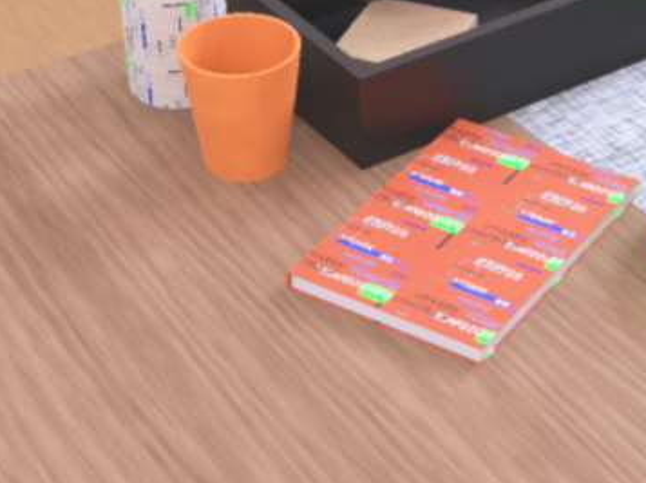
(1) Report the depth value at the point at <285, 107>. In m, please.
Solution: 1.29 m.
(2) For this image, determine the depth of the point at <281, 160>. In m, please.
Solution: 1.32 m.
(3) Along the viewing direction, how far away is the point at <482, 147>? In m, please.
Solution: 1.32 m.
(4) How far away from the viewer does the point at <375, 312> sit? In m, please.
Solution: 1.19 m.
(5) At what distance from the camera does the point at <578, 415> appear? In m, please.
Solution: 1.12 m.
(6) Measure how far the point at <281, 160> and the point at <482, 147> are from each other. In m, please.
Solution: 0.14 m.
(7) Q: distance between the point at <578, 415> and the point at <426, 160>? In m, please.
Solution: 0.26 m.
